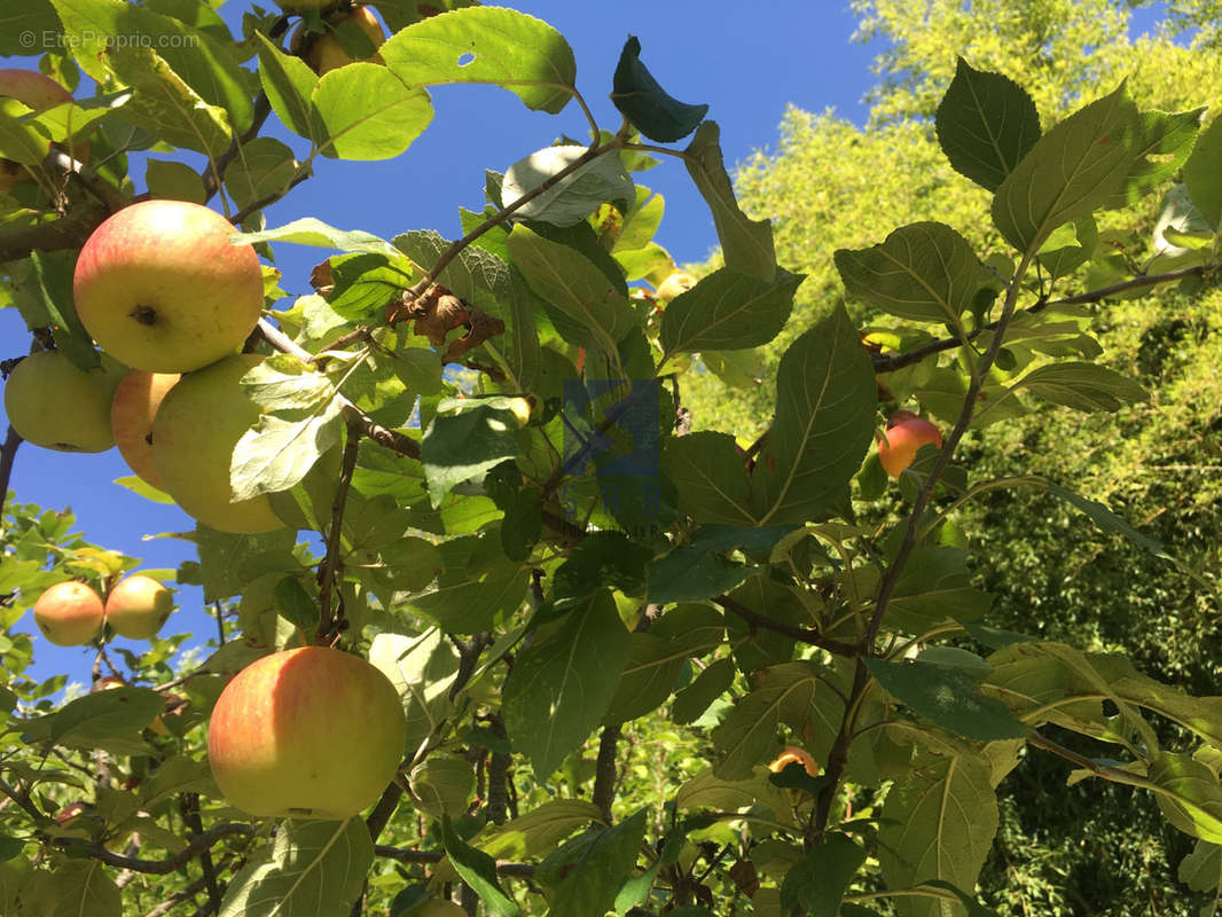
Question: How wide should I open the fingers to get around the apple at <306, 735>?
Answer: I'd say 7.8 cm.

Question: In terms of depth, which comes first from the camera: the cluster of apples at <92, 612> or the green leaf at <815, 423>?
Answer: Going with the green leaf.

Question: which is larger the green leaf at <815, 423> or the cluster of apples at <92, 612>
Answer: The cluster of apples is the larger one.

